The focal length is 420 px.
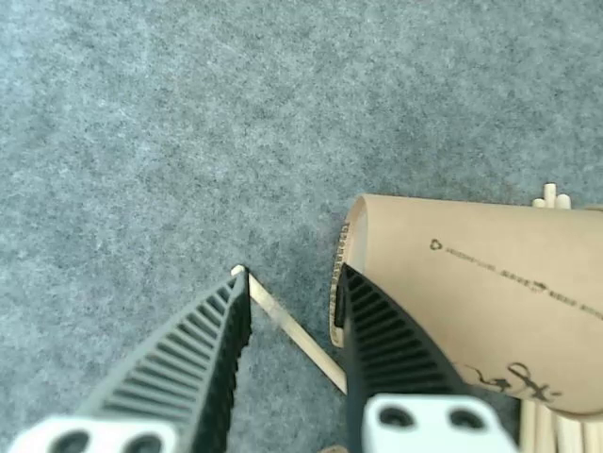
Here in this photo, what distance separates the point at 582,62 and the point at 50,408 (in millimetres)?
266

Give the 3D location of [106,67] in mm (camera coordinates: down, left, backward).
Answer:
(-59, 72, -158)

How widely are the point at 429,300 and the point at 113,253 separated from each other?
10.9 cm

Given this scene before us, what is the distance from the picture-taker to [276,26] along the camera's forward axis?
0.565ft

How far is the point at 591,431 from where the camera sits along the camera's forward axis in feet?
0.569

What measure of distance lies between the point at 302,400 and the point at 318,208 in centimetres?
7.3

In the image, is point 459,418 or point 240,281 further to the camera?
point 240,281

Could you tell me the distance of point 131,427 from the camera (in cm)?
7.1

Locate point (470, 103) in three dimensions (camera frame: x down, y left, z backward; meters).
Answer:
(-0.054, -0.073, -0.187)

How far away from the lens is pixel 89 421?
0.073m

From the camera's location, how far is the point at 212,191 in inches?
6.35

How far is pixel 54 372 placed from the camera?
0.146 m

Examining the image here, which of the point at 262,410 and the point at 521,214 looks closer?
the point at 521,214

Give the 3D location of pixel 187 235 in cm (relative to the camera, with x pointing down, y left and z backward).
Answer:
(0.3, 4.3, -15.8)

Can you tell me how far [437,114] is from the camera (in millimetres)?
183

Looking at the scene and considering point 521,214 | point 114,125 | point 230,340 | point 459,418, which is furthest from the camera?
point 114,125

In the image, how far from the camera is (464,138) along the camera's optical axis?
18.4cm

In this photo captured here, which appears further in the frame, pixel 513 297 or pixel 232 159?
pixel 232 159

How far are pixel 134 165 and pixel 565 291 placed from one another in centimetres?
14.3

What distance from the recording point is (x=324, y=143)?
0.171 metres

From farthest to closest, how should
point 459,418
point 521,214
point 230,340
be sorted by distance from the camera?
1. point 521,214
2. point 230,340
3. point 459,418

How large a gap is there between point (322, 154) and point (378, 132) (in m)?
0.026

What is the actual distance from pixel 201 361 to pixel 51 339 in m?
0.085
